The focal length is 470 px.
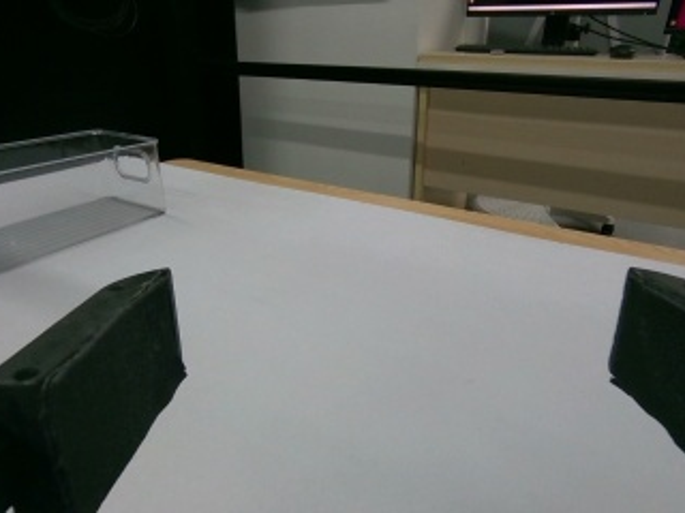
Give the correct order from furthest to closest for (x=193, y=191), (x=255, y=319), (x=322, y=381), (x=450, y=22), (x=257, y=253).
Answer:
(x=450, y=22) → (x=193, y=191) → (x=257, y=253) → (x=255, y=319) → (x=322, y=381)

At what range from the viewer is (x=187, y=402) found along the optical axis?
0.231m

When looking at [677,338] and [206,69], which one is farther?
[206,69]

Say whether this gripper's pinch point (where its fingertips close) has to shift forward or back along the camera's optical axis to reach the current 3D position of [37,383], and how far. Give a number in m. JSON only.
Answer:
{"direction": "back", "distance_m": 0.055}

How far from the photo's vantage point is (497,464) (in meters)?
0.195

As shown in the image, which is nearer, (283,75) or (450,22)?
(283,75)

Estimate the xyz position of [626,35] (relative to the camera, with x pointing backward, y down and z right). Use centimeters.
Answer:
(-169.9, -82.9, 106.1)

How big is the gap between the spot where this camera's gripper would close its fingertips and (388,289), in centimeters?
22.3

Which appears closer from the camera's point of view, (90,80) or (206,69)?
(90,80)

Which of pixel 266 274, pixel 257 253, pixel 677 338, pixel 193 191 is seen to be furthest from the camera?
pixel 193 191

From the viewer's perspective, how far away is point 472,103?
1.419 m

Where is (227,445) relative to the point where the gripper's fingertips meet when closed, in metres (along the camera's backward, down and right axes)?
(-0.094, 0.077, -0.062)

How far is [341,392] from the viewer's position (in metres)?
0.237

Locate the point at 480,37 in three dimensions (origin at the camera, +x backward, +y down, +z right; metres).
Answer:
(-1.901, -0.908, 0.572)

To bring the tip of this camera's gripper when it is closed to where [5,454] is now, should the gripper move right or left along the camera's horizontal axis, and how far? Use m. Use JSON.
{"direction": "left", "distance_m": 0.054}

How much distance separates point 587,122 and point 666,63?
220 millimetres

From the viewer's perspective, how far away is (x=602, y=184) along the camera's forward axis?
4.315ft

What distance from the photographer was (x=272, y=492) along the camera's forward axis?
18.5cm

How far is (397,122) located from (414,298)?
1.305 m

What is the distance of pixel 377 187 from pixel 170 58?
30.84 inches

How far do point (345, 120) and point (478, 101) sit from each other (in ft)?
1.515

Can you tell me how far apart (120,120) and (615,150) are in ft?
4.563

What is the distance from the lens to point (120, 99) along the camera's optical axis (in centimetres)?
131.4

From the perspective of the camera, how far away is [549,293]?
1.072ft

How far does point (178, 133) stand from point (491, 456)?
1.545m

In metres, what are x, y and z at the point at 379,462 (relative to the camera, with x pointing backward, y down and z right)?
(-0.197, 0.088, 0.016)

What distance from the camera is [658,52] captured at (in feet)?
5.199
